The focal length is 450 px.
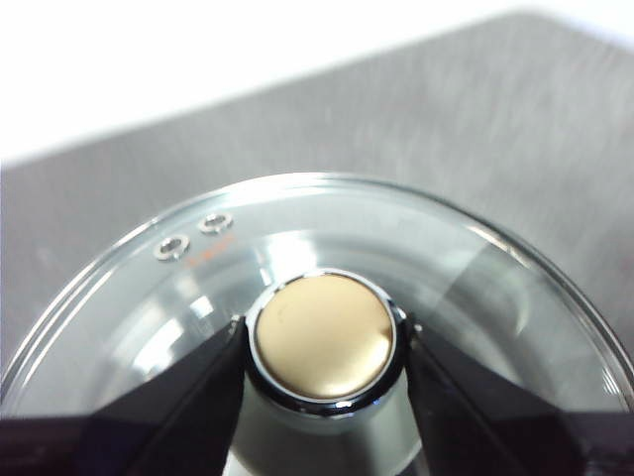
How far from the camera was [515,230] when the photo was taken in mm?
493

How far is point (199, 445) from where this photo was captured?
0.299 feet

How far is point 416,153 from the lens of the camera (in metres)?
0.593

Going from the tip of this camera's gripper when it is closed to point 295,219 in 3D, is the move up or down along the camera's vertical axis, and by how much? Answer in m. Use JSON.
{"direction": "up", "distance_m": 0.036}

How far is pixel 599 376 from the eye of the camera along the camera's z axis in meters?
0.151

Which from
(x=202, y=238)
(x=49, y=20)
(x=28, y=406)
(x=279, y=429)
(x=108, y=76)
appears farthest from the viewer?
(x=108, y=76)

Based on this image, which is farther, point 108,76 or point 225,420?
point 108,76

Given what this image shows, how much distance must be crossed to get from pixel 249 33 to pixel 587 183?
499 millimetres

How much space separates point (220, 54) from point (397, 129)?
278 millimetres

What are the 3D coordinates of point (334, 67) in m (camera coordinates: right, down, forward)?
(0.016, -0.287, 0.757)

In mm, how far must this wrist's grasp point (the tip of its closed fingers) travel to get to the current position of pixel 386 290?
61

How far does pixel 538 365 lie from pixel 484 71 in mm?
690

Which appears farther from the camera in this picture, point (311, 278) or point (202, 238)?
point (202, 238)

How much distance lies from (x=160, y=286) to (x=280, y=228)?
0.182ft

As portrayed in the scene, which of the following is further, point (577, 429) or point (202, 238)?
point (202, 238)

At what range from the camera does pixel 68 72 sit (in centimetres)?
55.8

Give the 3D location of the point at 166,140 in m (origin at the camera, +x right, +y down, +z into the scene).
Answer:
(-0.214, -0.134, 0.613)

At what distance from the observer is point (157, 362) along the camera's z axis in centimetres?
17.1

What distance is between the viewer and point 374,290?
0.405 feet

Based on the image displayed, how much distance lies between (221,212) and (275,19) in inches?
22.05

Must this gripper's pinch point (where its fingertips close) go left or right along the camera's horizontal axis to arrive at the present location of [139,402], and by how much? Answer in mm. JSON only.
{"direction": "left", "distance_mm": 34}

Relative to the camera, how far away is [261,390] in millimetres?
109

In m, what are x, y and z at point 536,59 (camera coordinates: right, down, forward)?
(0.360, -0.305, 0.770)

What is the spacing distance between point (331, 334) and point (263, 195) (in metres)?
0.107

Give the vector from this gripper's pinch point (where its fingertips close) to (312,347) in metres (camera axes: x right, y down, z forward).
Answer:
(-0.003, 0.000, -0.021)

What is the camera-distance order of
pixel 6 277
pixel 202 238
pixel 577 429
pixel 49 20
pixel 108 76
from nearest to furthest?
1. pixel 577 429
2. pixel 202 238
3. pixel 6 277
4. pixel 49 20
5. pixel 108 76

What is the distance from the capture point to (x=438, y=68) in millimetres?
750
